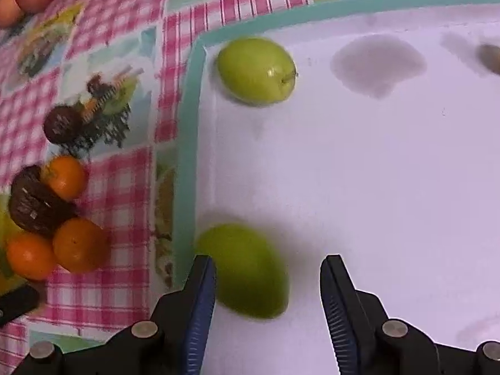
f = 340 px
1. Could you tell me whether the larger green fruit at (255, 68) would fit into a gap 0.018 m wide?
no
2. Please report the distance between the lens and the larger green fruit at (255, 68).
18.1 cm
